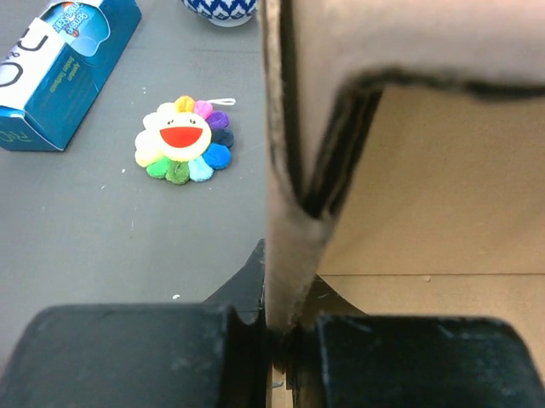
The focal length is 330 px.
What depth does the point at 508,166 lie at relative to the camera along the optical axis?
4.40 inches

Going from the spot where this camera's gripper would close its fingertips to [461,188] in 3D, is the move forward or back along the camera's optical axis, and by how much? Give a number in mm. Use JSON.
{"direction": "back", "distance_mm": 26}

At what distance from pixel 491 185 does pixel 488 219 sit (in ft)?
0.094

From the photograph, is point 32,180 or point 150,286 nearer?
point 150,286

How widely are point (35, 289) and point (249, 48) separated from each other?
0.862 feet

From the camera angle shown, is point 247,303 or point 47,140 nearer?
point 247,303

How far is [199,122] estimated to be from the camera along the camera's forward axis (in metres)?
0.244

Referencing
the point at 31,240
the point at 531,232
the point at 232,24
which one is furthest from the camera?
the point at 232,24

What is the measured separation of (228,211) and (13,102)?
15.8cm

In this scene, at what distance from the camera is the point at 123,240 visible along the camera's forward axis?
0.216 m

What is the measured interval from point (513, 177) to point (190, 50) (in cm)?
29.5

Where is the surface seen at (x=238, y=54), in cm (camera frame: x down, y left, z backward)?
(-14.2, 3.7, -31.4)

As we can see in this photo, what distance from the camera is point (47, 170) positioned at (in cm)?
24.3

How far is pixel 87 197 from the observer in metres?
0.232

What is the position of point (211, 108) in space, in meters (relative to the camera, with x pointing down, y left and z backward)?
(-0.074, 0.050, -0.254)

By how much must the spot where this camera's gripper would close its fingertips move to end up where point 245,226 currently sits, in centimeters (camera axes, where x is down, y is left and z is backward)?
(-0.5, 2.2, -7.3)

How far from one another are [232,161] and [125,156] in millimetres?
82

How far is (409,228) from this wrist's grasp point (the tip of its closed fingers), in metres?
0.059

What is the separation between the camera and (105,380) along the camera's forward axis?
3.0cm

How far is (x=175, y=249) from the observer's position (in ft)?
0.700

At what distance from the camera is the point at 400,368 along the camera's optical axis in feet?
0.099

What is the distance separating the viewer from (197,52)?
315 millimetres

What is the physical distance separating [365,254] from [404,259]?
0.023 meters

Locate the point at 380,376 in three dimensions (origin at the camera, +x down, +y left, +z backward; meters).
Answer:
(0.016, -0.009, -0.030)

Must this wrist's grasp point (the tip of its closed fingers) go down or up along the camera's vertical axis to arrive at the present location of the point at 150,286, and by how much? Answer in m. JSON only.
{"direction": "down", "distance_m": 0.031}

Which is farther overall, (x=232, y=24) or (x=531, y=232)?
(x=232, y=24)

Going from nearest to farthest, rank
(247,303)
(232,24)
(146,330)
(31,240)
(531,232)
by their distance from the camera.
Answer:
(146,330)
(247,303)
(531,232)
(31,240)
(232,24)
